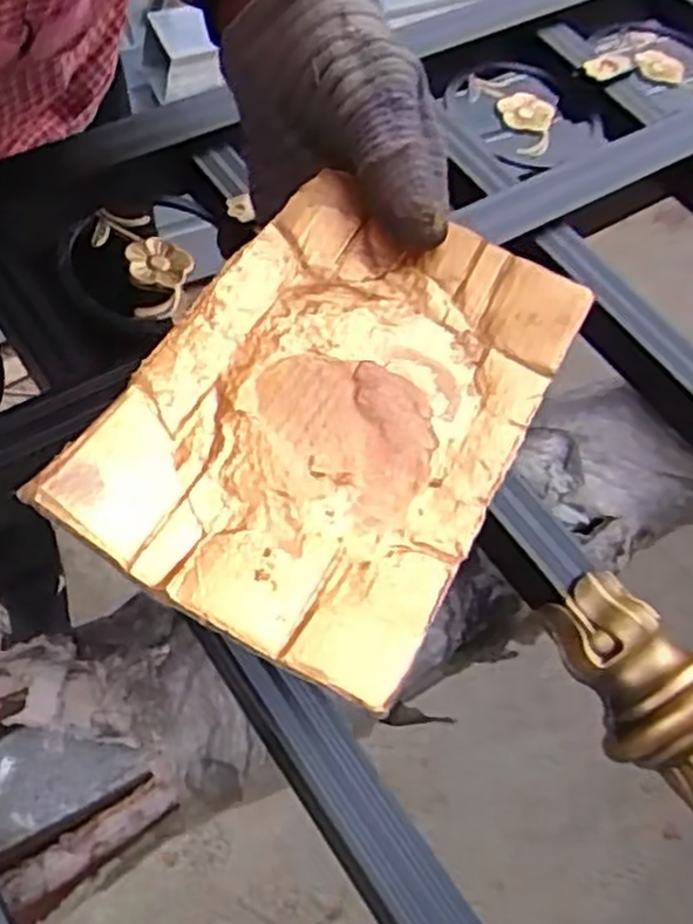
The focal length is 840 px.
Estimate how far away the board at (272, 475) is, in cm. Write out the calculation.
Edges: (467, 227), (254, 653)
Real size ≈ 14.7 cm
Apparent size = sqrt((467 - 254)^2 + (653 - 227)^2) = 476 px
Depth = focal length * real size / apparent size = 840 * 14.7 / 476 = 25.9 cm
